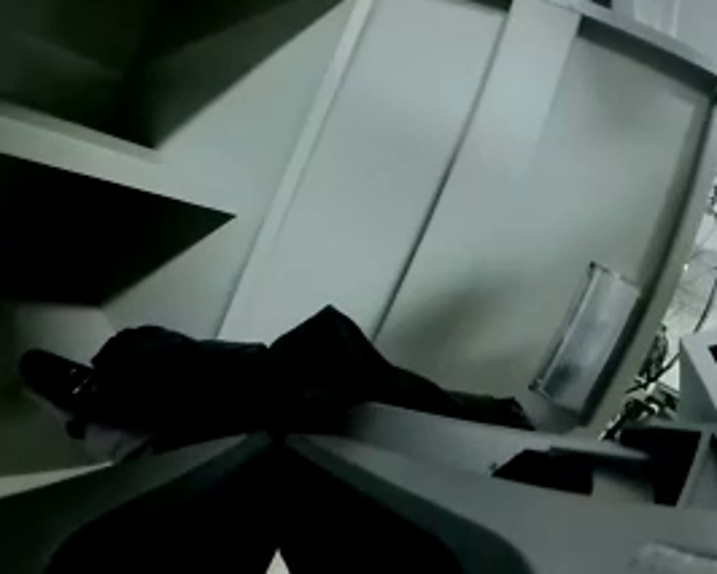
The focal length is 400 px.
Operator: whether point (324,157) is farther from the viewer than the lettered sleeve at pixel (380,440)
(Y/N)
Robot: No lettered sleeve visible.
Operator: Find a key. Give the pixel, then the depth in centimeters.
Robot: Not in this picture.
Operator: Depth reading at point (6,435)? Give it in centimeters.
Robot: About 20.7 cm.
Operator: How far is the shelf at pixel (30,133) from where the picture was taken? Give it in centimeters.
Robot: About 16.3 cm.
